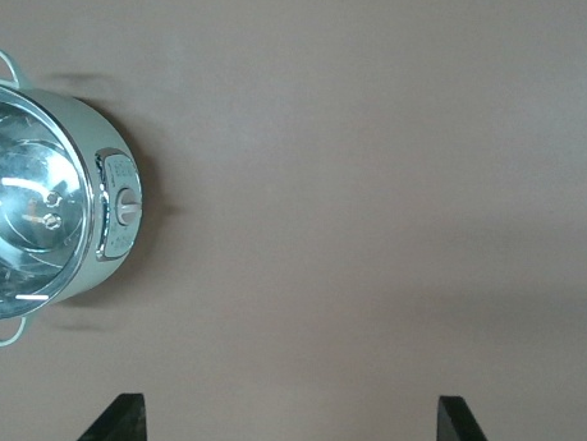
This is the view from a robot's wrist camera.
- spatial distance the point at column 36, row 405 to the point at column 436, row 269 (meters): 0.565
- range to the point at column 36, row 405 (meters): 0.682
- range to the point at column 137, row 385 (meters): 0.663
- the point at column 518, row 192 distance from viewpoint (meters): 0.580
